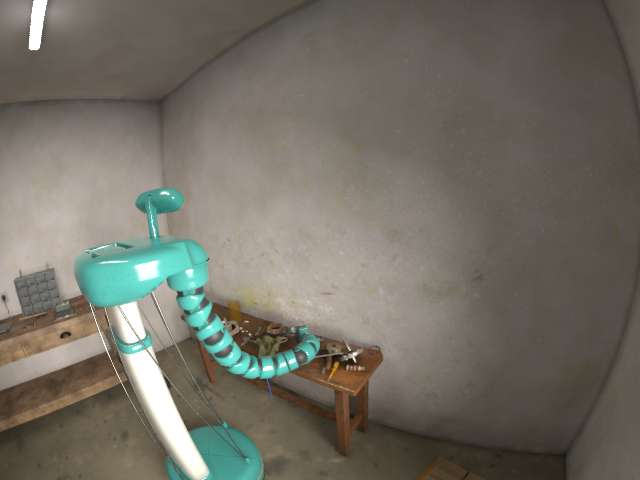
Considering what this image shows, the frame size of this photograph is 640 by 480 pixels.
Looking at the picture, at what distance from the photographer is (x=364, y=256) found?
132.9 cm

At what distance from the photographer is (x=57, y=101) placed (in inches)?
55.30

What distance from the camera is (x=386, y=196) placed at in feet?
3.957

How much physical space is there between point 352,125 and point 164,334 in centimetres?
269.3

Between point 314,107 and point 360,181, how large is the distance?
1.553ft

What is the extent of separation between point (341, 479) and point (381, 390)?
57.8 centimetres

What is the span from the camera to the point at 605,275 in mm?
678

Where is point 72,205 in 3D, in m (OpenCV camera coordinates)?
(-2.149, -0.300, 1.695)

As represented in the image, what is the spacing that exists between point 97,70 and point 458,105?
7.828 feet

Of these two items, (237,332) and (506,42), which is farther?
(237,332)

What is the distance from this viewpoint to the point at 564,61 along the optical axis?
24.12 inches

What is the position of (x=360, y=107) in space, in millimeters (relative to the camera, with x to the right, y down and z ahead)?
(190, -623, 1184)

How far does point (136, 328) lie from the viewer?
745 mm

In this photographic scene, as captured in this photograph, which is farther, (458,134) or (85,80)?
(85,80)

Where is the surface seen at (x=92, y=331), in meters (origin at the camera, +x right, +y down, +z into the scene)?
(-1.668, 0.671, 1.454)

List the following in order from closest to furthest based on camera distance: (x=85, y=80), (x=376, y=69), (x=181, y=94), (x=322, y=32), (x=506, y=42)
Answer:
(x=506, y=42) → (x=376, y=69) → (x=322, y=32) → (x=85, y=80) → (x=181, y=94)

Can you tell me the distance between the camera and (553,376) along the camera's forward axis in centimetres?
84.2

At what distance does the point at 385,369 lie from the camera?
4.511 feet

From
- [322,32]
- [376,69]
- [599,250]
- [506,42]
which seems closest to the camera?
[599,250]

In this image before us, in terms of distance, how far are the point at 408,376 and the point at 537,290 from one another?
0.795m

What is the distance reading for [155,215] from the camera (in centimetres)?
90.5

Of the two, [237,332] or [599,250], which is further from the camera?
[237,332]

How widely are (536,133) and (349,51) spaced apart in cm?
94.1
